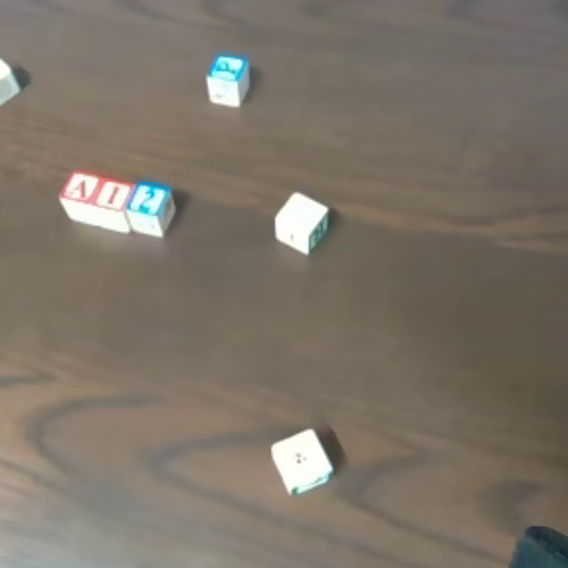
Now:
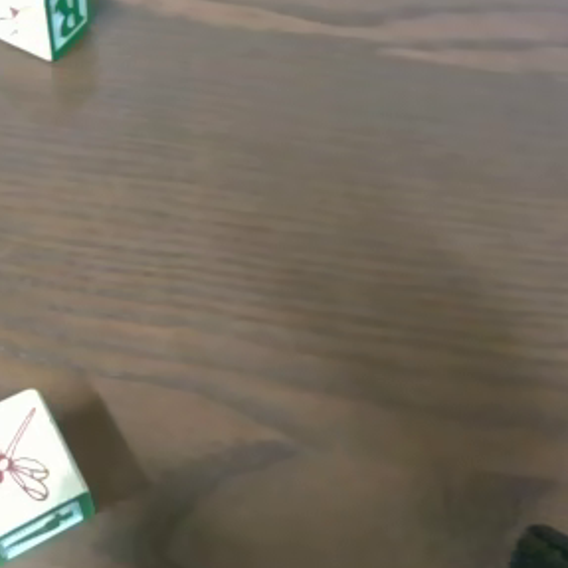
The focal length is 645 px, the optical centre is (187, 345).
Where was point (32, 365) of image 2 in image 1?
[306, 415]
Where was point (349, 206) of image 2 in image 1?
[459, 340]
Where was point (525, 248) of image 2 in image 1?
[555, 366]
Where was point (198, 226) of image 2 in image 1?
[381, 349]
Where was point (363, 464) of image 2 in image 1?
[451, 469]
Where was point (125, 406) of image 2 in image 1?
[345, 435]
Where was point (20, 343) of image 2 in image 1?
[299, 404]
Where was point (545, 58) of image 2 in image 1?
out of view
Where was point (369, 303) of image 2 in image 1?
[463, 393]
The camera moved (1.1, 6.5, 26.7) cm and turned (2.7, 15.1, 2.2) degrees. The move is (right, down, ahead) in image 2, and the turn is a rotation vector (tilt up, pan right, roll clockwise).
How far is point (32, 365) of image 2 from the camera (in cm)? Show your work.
Match in image 1: (306, 415)
Lens distortion: small
Corrected for the turn = (306, 415) rotated by (-2.7, -15.1, -2.2) degrees = (138, 444)
Shift in x = 138 - 32 = 106 px
Pixels from centre = 138 - 187 = -49 px
Depth = (focal length * move right - pixels from centre * move ahead) / shift = (645 * 1.1 - (-49) * 26.7) / 106 = (709.5 - (-1308.3)) / 106 = 2017.8 / 106 = 19.0 cm
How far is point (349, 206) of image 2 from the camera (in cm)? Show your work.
Match in image 1: (459, 340)
Lens distortion: small
Corrected for the turn = (459, 340) rotated by (-2.7, -15.1, -2.2) degrees = (275, 363)
Shift in y = 363 - 206 = 157 px
Pixels from centre = 363 - 345 = 18 px
Depth = (focal length * move down - pixels from centre * move ahead) / shift = (645 * 6.5 - 18 * 26.7) / 157 = (4192.5 - 480.6) / 157 = 3711.9 / 157 = 23.6 cm
